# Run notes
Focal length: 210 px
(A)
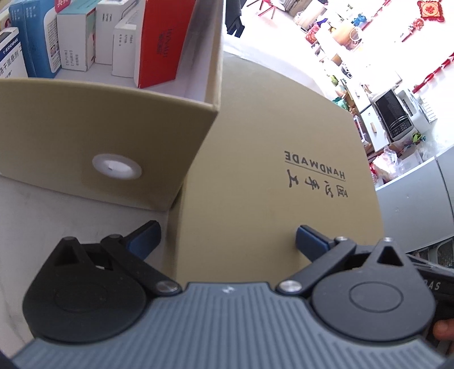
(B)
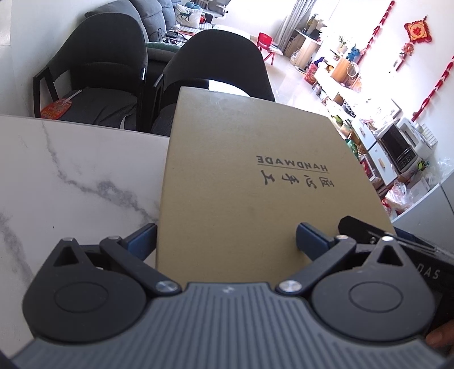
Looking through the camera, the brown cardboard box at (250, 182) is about 173 mm away.
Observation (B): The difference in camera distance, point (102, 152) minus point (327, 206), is 142 mm.
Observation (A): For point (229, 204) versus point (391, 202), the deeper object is point (391, 202).
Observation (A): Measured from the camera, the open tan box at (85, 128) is 60 mm away.
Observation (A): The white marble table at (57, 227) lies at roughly 113 mm from the camera.
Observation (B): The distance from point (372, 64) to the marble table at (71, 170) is 3304 mm.
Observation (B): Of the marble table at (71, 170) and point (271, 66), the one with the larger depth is point (271, 66).
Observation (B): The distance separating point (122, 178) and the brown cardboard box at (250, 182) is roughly 228 mm.
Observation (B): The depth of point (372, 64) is 2126 mm.
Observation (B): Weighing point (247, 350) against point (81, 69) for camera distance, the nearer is point (247, 350).
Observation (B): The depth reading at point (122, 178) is 305 mm.
